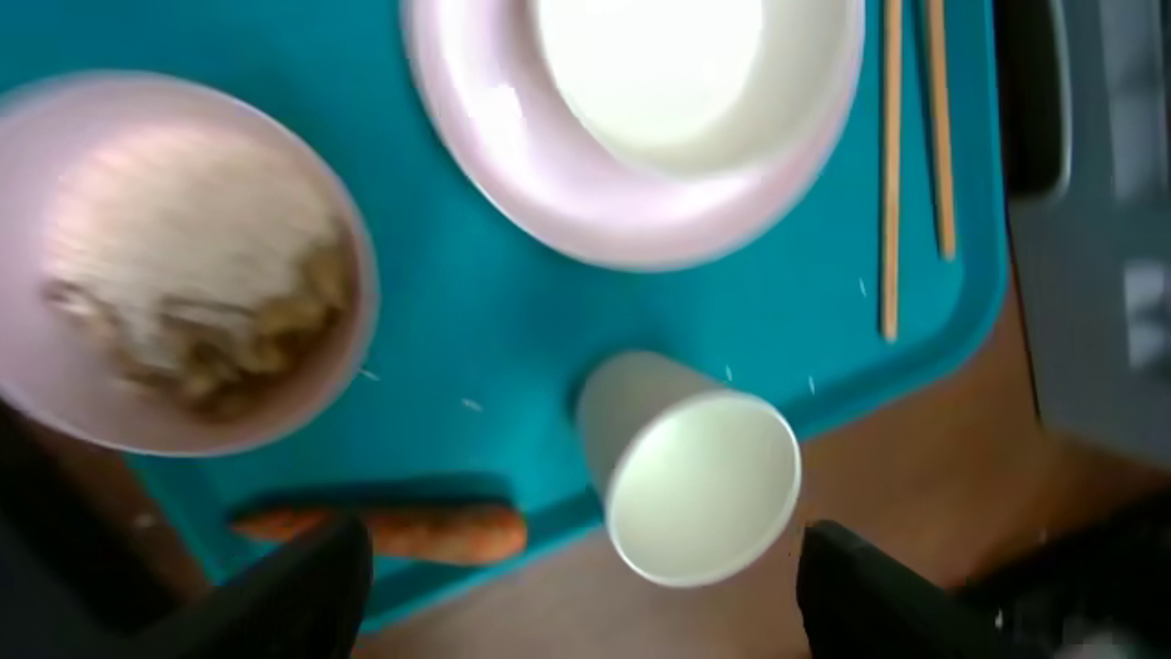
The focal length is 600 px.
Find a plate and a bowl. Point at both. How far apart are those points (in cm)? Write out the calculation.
Plate: pixel (531, 162), depth ≈ 24.7 cm
Bowl: pixel (110, 165), depth ≈ 19.6 cm
Offset across the image ≈ 13.6 cm
Depth offset = 24.7 - 19.6 = 5.1 cm
Distance = sqrt(offset across the image^2 + depth offset^2) = sqrt(13.6^2 + 5.1^2) = 14.5 cm
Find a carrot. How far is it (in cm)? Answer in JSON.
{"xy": [412, 533], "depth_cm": 25.7}
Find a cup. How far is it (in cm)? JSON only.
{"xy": [705, 486], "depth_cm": 22.5}
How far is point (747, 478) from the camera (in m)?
0.217
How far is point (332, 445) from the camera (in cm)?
25.9
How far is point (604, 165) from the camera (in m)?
0.256
